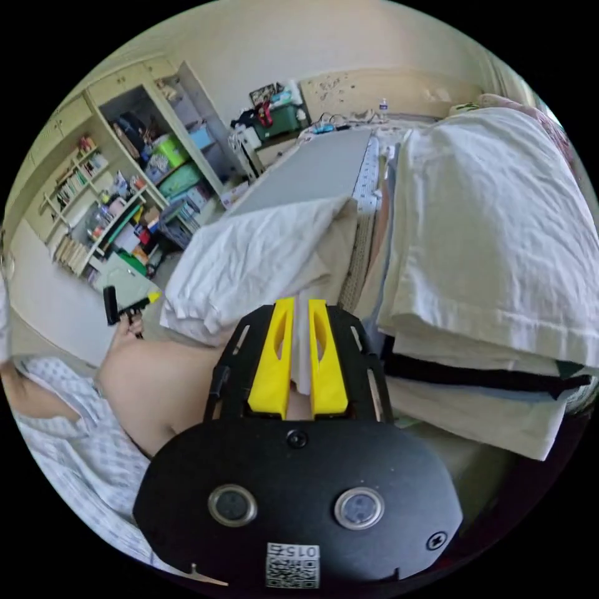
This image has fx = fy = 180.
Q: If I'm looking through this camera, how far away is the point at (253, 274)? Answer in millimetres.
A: approximately 430 millimetres
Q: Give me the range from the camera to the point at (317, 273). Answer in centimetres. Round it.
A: approximately 37 centimetres
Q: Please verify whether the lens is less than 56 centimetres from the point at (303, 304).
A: yes
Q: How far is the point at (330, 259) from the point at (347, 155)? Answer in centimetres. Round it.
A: approximately 77 centimetres
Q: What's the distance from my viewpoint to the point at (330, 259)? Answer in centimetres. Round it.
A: approximately 38 centimetres
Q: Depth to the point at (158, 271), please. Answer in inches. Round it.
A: approximately 93 inches
